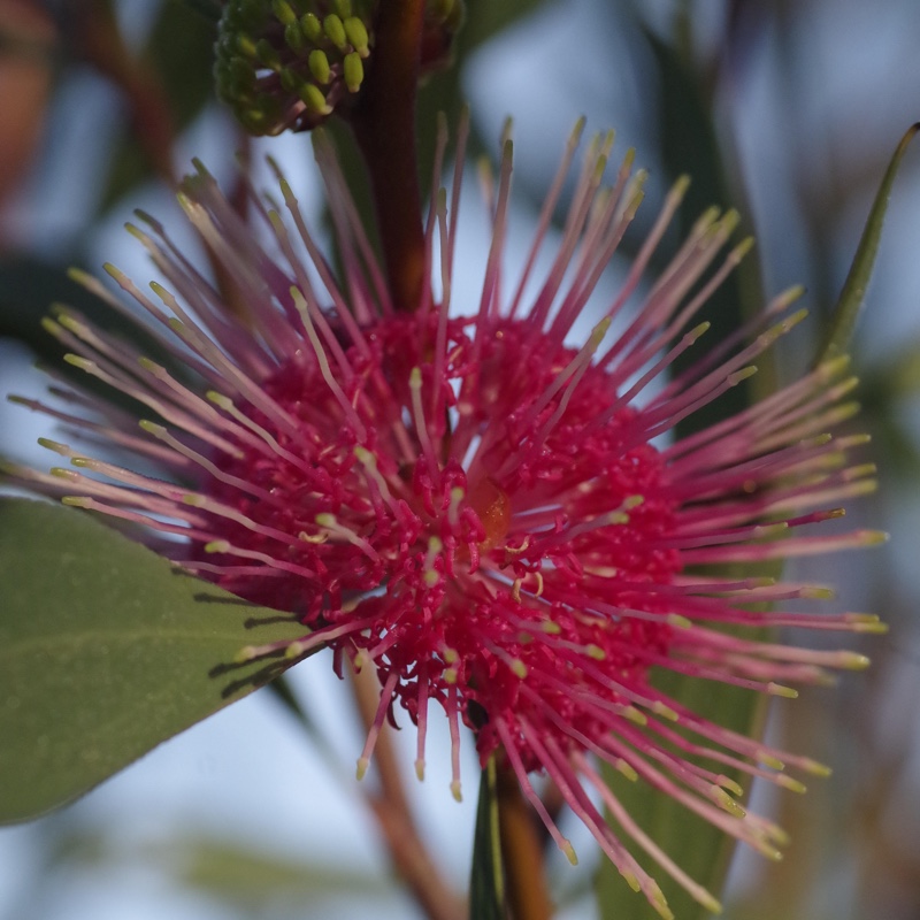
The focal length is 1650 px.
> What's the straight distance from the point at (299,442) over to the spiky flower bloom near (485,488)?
0.5 inches
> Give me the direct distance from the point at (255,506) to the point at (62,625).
0.7 inches
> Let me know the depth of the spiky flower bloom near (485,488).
3.9 inches
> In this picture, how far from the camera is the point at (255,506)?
3.9 inches
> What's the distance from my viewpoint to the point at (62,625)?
3.2 inches
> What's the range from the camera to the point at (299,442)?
3.9 inches
